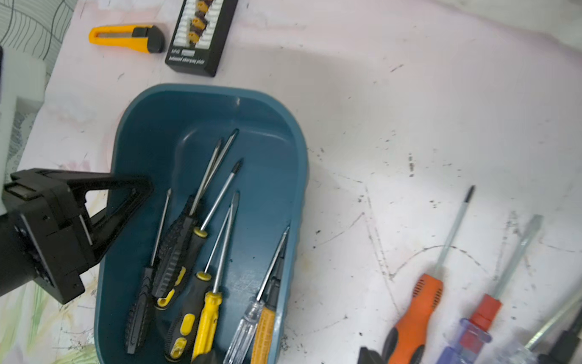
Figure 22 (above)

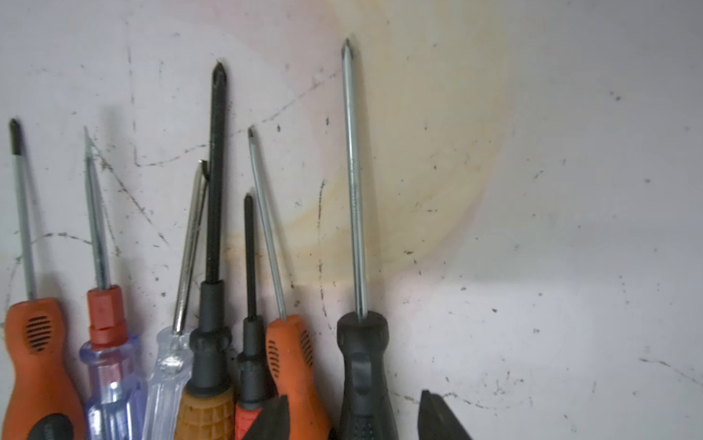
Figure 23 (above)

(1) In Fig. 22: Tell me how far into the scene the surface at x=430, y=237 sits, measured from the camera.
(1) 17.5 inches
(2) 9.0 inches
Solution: 2
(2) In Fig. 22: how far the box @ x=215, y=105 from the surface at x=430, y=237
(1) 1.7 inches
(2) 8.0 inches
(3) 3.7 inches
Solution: 2
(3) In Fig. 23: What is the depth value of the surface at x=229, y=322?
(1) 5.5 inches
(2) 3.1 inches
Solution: 1
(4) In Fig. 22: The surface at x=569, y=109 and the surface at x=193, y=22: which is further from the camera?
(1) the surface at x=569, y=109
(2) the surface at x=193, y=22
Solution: 2
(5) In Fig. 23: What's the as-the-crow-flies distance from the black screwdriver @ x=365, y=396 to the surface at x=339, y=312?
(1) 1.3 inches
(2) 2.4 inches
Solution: 1
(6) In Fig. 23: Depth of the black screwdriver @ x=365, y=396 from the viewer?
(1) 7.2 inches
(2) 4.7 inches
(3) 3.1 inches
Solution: 2
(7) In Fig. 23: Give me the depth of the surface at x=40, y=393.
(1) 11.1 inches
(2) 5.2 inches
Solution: 2
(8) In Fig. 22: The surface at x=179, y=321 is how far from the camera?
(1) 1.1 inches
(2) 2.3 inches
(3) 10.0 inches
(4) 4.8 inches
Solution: 3
